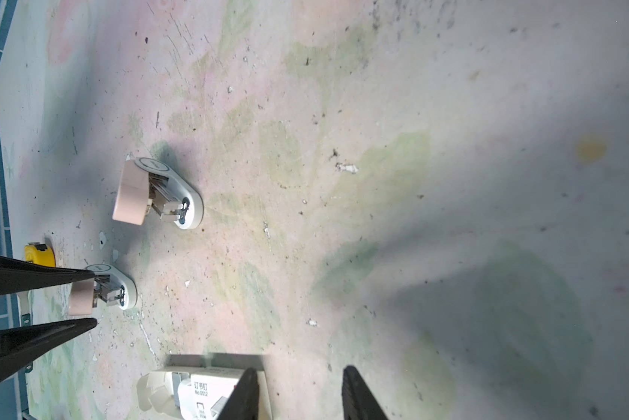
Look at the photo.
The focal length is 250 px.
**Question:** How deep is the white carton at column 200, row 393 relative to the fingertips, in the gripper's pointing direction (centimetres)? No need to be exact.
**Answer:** 5 cm

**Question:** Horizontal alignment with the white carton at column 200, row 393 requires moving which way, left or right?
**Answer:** left

